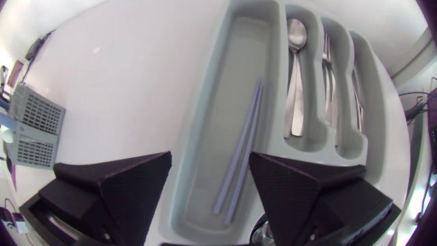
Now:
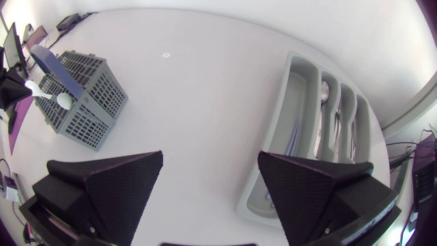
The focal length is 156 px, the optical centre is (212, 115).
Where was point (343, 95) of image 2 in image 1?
[329, 34]
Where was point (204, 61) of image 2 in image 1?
[128, 41]
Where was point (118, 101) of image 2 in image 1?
[55, 117]
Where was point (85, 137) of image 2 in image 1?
[35, 160]
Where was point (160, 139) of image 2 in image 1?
[88, 147]
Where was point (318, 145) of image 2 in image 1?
[302, 114]
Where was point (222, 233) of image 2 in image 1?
out of view
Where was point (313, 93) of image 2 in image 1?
[276, 38]
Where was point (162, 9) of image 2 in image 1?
[102, 3]
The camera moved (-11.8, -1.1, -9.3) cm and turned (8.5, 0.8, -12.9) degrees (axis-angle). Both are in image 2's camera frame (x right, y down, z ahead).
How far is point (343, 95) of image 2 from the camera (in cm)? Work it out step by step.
Match in image 1: (329, 34)
Lens distortion: too large to triangulate
Estimated depth ≈ 29.4 cm
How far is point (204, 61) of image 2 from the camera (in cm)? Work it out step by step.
Match in image 1: (128, 41)
Lens distortion: too large to triangulate
Estimated depth ≈ 36.3 cm
